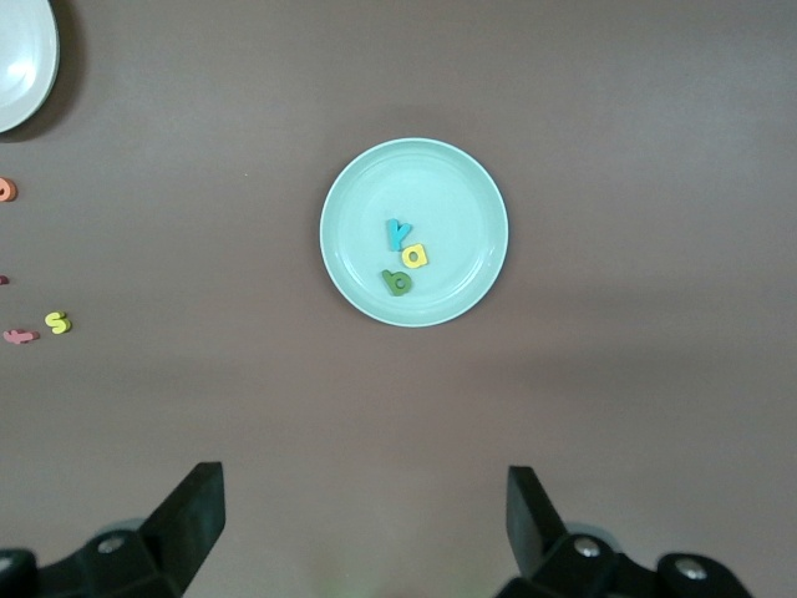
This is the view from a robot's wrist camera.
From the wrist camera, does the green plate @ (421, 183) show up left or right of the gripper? right
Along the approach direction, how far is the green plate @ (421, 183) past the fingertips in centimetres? 36.9
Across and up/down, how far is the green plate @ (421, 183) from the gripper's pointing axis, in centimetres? right by 3.5, up by 14.3
